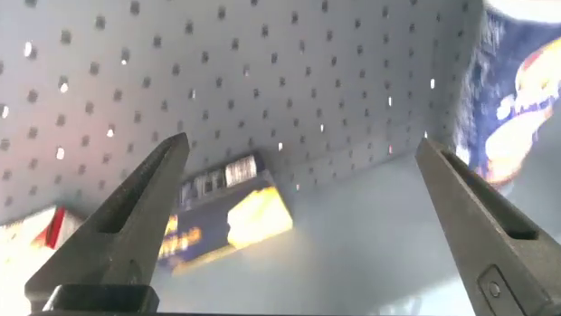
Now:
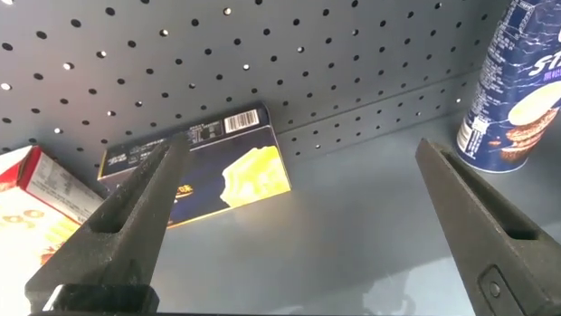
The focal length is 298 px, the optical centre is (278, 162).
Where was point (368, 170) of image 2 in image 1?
[364, 201]
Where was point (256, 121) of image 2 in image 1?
[253, 167]
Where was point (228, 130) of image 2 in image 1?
[229, 177]
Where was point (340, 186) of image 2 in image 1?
[338, 218]
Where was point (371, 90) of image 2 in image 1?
[359, 129]
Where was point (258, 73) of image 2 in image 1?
[252, 126]
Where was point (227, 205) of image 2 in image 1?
[234, 247]
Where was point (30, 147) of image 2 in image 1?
[55, 207]
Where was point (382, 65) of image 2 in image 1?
[366, 107]
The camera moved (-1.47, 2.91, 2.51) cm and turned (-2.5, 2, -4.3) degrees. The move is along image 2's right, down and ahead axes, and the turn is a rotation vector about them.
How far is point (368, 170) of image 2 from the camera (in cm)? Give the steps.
Match in image 1: (364, 201)
Lens distortion: small
Without the rotation = (364, 201) rotated by (2.5, -2, 4.3) degrees = (350, 193)
Disparity in y = 193 - 170 = 23 px
Pixels from centre = 193 - 162 = 31 px
Depth = (focal length * move down - pixels from centre * move ahead) / disparity = (298 * 2.91 - 31 * 2.51) / 23 = (867.18 - 77.81) / 23 = 789.37 / 23 = 34.3 cm
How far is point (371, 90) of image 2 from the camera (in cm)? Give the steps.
Match in image 1: (359, 129)
Lens distortion: small
Without the rotation = (359, 129) rotated by (2.5, -2, 4.3) degrees = (351, 122)
Disparity in y = 122 - 90 = 32 px
Pixels from centre = 122 - 162 = -40 px
Depth = (focal length * move down - pixels from centre * move ahead) / disparity = (298 * 2.91 - (-40) * 2.51) / 32 = (867.18 - (-100.4)) / 32 = 967.58 / 32 = 30.2 cm
